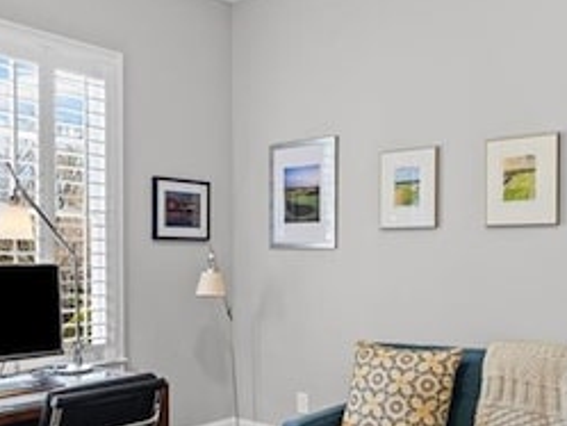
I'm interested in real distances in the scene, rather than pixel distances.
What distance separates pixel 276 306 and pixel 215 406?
0.77 meters

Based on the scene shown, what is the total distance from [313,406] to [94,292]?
58.4 inches

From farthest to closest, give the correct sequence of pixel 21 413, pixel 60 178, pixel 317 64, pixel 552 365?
pixel 317 64
pixel 60 178
pixel 552 365
pixel 21 413

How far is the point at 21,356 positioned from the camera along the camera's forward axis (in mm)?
2929

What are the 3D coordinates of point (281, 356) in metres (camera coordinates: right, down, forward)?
(-0.02, 0.91, 4.24)

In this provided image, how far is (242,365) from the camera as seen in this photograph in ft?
14.4

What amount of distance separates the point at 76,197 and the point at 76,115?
44cm

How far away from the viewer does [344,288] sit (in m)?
4.00

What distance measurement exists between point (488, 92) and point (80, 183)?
2.17 meters

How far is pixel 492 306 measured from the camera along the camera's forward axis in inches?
134

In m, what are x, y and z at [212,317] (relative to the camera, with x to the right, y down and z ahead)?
(-0.47, 0.69, 4.36)

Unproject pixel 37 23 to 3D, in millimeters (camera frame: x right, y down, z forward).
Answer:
(-1273, -964, 3511)

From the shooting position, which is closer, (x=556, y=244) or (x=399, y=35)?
(x=556, y=244)

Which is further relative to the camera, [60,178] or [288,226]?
[288,226]

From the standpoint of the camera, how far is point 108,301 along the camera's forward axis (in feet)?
12.3

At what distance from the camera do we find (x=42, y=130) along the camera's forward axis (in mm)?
3474

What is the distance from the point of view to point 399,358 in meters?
3.20

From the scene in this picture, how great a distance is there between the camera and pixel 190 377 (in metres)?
4.17

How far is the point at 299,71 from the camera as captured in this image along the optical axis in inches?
168

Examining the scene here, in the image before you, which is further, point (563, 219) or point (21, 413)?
point (563, 219)

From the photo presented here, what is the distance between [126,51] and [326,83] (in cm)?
119

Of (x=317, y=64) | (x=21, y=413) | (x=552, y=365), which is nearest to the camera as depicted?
(x=21, y=413)

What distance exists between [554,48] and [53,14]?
250 cm
